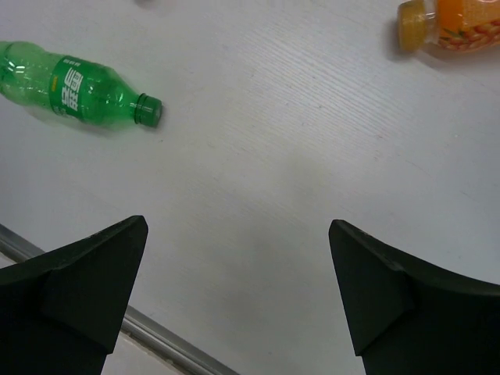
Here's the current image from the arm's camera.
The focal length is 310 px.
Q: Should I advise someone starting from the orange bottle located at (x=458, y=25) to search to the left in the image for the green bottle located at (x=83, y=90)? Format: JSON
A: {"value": "yes"}
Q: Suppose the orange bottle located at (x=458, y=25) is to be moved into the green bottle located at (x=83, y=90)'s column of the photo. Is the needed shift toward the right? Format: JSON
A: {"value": "no"}
